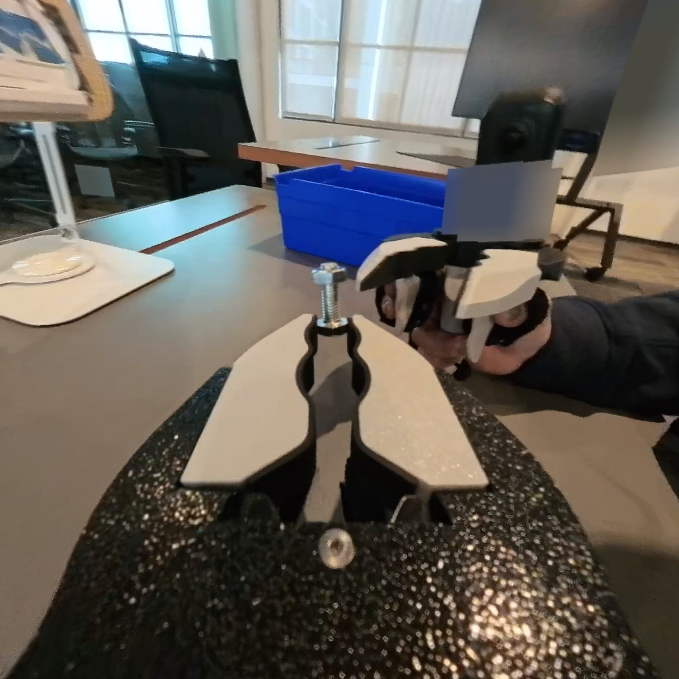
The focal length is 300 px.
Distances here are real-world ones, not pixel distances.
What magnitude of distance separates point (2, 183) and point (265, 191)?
256.8 cm

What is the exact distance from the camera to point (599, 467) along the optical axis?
21.1 cm

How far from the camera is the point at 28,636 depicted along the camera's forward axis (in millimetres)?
116

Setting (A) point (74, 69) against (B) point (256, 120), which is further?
(B) point (256, 120)

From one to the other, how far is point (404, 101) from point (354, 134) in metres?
0.638

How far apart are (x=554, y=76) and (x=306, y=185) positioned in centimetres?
258.4

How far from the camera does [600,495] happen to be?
19.5 centimetres

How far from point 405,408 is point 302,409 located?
28 mm

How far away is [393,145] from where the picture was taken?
4.316 ft

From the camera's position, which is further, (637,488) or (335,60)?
(335,60)

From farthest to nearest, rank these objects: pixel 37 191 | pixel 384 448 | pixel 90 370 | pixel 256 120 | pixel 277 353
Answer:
pixel 256 120, pixel 37 191, pixel 90 370, pixel 277 353, pixel 384 448

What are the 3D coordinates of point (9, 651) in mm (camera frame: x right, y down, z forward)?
(-128, 121, 112)

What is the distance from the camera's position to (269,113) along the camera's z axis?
3.773 meters

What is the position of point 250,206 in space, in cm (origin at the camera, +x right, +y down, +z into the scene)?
(-19.8, -29.1, 65.5)

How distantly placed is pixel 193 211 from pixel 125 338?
426mm

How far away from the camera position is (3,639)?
0.115m

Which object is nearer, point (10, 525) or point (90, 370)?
point (10, 525)

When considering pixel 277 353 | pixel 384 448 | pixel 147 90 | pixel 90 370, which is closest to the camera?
pixel 384 448

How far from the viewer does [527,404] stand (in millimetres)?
255

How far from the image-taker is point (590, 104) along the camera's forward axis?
6.510 feet

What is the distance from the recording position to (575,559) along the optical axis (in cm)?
5.3

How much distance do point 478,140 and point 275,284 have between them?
257 millimetres

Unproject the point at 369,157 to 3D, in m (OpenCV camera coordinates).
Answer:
(0.078, -0.490, 0.813)
